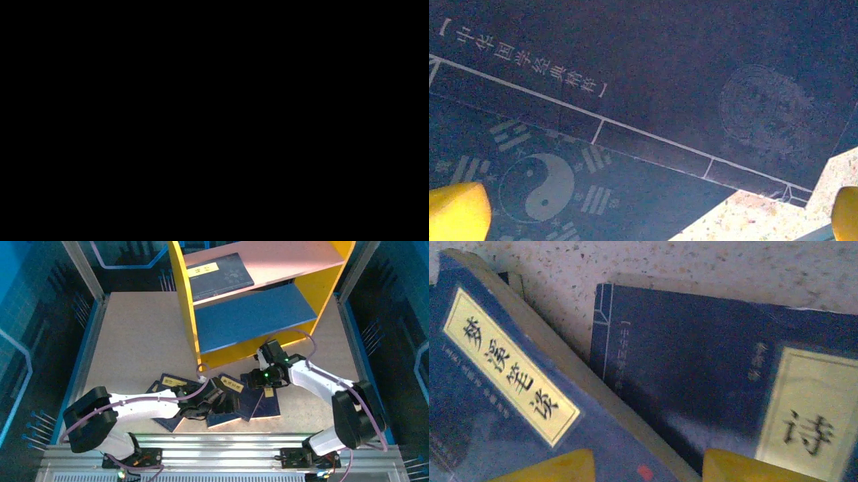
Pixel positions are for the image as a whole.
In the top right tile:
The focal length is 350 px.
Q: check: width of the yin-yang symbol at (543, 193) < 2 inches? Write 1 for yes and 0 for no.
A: 1
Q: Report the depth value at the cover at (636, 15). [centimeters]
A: 11.0 centimeters.
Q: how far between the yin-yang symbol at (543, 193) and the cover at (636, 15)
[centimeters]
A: 6.6 centimeters.
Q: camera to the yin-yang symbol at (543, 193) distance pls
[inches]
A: 4.5 inches.
